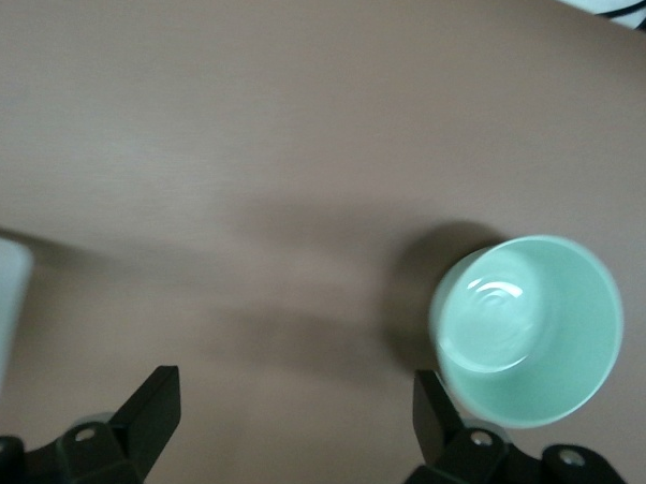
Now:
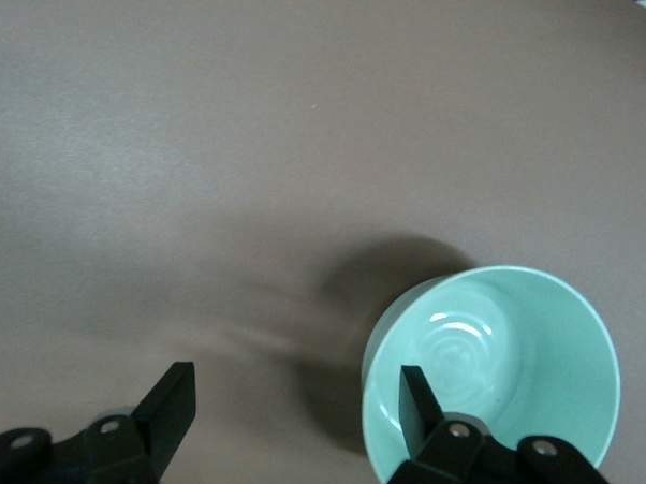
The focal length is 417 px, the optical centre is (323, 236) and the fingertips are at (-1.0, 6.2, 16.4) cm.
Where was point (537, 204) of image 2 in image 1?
[550, 187]
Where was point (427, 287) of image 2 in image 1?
[474, 258]
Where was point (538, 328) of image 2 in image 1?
[559, 282]
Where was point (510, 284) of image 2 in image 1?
[535, 251]
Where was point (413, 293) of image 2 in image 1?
[464, 263]
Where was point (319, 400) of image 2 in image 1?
[400, 347]
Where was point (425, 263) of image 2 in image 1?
[470, 239]
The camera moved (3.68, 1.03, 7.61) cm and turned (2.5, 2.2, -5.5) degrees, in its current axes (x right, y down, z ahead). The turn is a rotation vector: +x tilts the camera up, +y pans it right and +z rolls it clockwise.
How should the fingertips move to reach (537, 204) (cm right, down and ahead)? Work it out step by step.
Same point in image 1: (550, 187)
Lens distortion: small
Corrected for the turn = (550, 187) rotated by (-2.5, -2.2, 5.5) degrees = (532, 227)
Disparity in y = 227 - 204 = 23 px
Pixels from centre = 227 - 236 = -9 px
Depth = (focal length * move down - pixels from centre * move ahead) / disparity = (417 * 1.03 - (-9) * 7.61) / 23 = (429.51 - (-68.49)) / 23 = 498 / 23 = 21.7 cm
Right of the camera = (x - centre x) * depth / focal length = (537 - 323) * 21.7 / 417 = 11.1 cm
Down from the camera = (y - centre y) * depth / focal length = (204 - 236) * 21.7 / 417 = -1.7 cm
From the fingertips = (right, down, depth) - fingertips = (11.1, -1.7, 21.7) - (-1.0, 6.2, 16.4) = (12.1, -7.9, 5.3) cm
Between the fingers? no
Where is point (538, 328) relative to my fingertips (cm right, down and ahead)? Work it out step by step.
Same point in image 1: (559, 282)
Lens distortion: small
Corrected for the turn = (559, 282) rotated by (-2.5, -2.2, 5.5) degrees = (534, 321)
Disparity in y = 321 - 328 = -7 px, too small to triangulate
Depth ~ 21.4 cm
Right of the camera = (x - centre x) * depth / focal length = (538 - 323) * 21.4 / 417 = 11.0 cm
Down from the camera = (y - centre y) * depth / focal length = (328 - 236) * 21.4 / 417 = 4.7 cm
From the fingertips = (right, down, depth) - fingertips = (11.0, 4.7, 21.4) - (-1.0, 6.2, 16.4) = (12.0, -1.5, 5.0) cm
Between the fingers? no
